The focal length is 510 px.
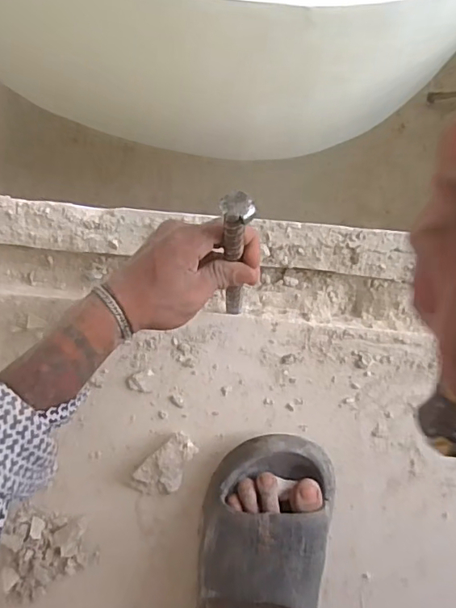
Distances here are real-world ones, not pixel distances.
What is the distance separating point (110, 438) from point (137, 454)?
0.033 metres

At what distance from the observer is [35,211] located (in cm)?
55.2

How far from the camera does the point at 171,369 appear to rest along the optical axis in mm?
523

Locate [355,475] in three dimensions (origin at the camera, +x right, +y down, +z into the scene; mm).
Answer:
(127, 171, 521)

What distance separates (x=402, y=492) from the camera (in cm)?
52.4

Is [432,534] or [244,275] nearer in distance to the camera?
[244,275]

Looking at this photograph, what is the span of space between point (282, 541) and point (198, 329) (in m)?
0.208

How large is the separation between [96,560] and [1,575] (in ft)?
0.325

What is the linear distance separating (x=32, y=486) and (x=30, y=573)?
0.756 ft

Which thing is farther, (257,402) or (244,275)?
(257,402)

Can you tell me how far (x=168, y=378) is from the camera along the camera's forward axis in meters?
0.523

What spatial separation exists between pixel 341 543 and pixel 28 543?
318mm

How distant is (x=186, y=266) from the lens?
0.404m

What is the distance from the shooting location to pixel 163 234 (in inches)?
16.04

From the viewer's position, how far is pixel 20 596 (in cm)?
54.1

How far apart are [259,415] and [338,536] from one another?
0.470 ft

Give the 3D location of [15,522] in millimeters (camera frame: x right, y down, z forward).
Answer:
(-219, 225, 537)

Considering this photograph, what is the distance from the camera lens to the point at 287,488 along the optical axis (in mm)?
499

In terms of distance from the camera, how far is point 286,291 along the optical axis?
570 mm

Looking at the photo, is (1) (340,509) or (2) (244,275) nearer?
(2) (244,275)

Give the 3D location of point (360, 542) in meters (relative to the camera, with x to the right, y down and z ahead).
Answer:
(0.132, 0.238, 0.526)
